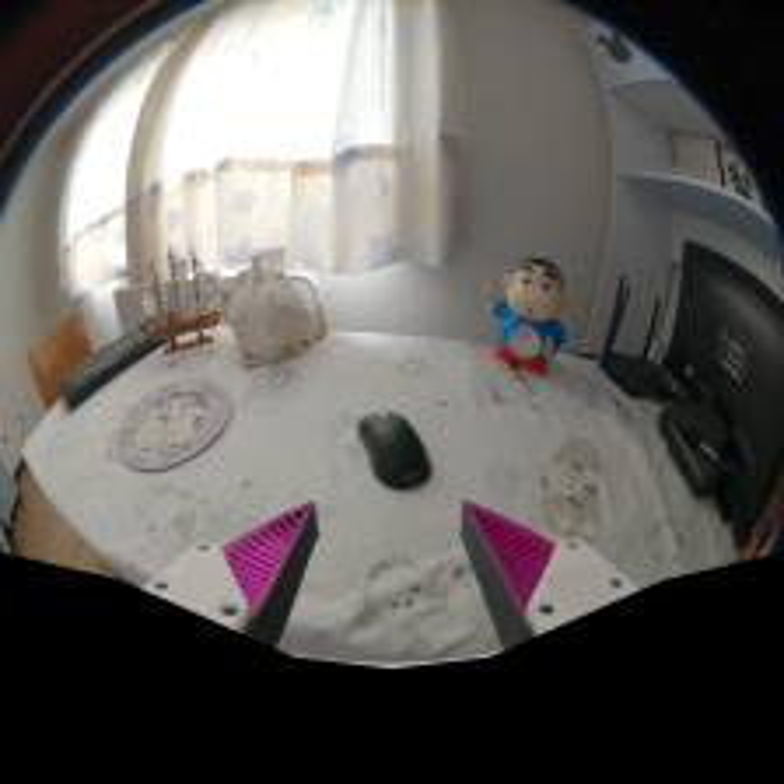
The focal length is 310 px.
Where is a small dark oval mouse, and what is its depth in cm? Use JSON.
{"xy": [397, 460], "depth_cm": 34.8}
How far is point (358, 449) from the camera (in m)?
0.384
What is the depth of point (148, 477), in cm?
29.1
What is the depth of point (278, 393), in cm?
46.9
